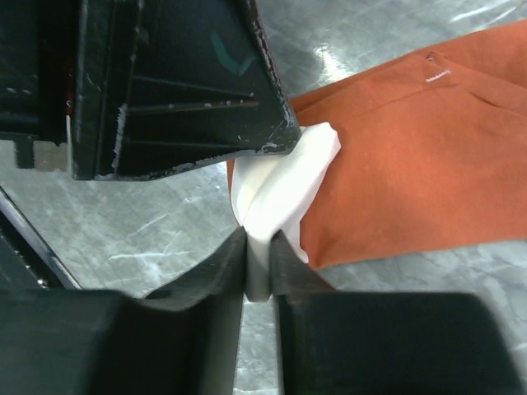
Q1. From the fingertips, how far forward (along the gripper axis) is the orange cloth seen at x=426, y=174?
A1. about 0.019 m

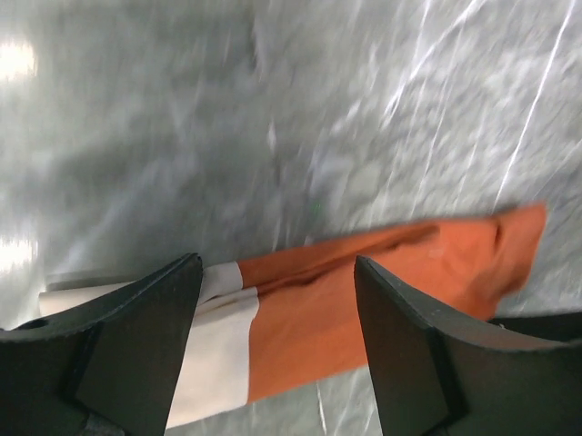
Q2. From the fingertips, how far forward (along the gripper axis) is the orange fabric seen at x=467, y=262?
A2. about 0.044 m

